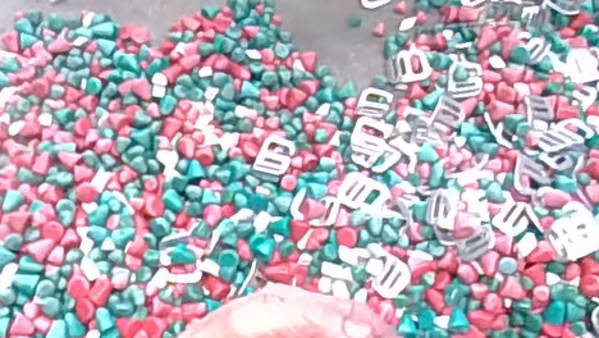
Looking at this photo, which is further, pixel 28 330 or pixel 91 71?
pixel 91 71

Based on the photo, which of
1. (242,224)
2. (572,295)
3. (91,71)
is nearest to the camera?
(572,295)

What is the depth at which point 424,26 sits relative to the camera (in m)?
0.60

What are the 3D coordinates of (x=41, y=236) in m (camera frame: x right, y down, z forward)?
(-0.171, 0.045, 0.482)

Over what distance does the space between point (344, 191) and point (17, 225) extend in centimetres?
22.6

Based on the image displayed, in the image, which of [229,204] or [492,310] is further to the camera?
[229,204]

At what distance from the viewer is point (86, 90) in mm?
573

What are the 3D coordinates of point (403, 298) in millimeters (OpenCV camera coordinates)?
(69, 86, 477)

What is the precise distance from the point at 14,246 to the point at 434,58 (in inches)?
13.37

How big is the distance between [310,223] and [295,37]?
17.5 cm

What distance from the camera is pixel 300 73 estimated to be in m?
0.57

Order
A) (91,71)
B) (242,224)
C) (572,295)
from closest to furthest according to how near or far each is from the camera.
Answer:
1. (572,295)
2. (242,224)
3. (91,71)

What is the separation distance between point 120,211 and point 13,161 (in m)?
0.10

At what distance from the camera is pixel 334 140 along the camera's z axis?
0.55 m

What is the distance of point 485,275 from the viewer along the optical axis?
468 millimetres

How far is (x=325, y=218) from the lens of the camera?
1.680ft

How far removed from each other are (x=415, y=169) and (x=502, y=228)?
0.263ft

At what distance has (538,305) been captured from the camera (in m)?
0.46

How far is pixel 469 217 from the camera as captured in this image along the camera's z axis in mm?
479

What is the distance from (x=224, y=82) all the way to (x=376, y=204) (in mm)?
155

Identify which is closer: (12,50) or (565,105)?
(565,105)

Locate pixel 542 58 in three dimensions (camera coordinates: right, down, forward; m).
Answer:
(0.186, -0.085, 0.552)

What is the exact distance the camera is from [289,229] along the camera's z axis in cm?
50.5
